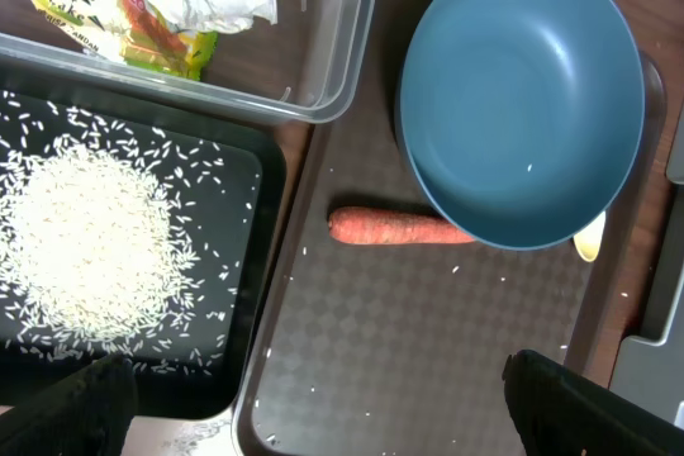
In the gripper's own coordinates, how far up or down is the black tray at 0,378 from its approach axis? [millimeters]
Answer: Down 123 mm.
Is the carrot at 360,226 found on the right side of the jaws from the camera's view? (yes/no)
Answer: Yes.
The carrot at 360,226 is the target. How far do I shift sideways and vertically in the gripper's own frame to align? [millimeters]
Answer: Right 30 mm, then down 52 mm.
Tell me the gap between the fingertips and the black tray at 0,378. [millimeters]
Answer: Approx. 260 mm.
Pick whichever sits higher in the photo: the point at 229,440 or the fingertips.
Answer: The fingertips.
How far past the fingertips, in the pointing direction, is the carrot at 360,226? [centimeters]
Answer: Approx. 18.8 cm.
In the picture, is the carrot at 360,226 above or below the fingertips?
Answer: Above.
